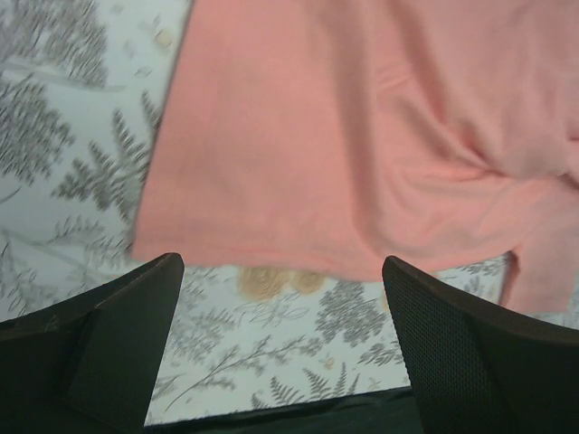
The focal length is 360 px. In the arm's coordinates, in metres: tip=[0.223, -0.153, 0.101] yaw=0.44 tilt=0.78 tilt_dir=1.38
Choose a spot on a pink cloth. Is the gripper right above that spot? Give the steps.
Pink cloth: at (340, 135)
Going straight down, the gripper lands at: (209, 216)
Gap right in the picture ≈ 0.099 m
Gap up in the picture ≈ 0.048 m
Picture right, in the arm's axes = (cos(yaw), sin(yaw)) = (cos(0.44), sin(0.44)) = (0.905, 0.426)
Picture up, in the arm's axes = (-sin(yaw), cos(yaw)) = (-0.426, 0.905)
Move = gap right × picture right + gap up × picture up = 0.099 × (0.905, 0.426) + 0.048 × (-0.426, 0.905) = (0.069, 0.086) m
New position = tip + move = (0.223, -0.153) + (0.069, 0.086) = (0.292, -0.067) m
Distance to move = √(0.069² + 0.086²) = 0.110 m
Lined up (within 0.02 m)? 0.110 ≥ 0.02, so no
